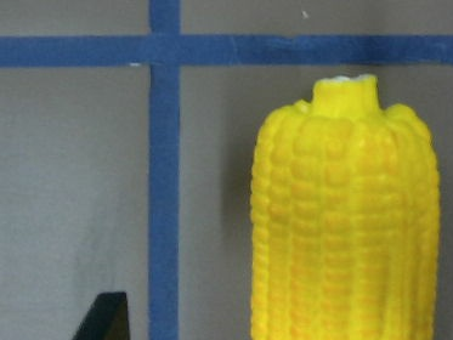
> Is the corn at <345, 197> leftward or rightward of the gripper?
right
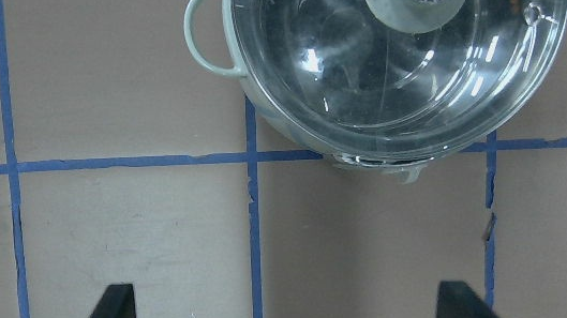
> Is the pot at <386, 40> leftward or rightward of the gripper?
right
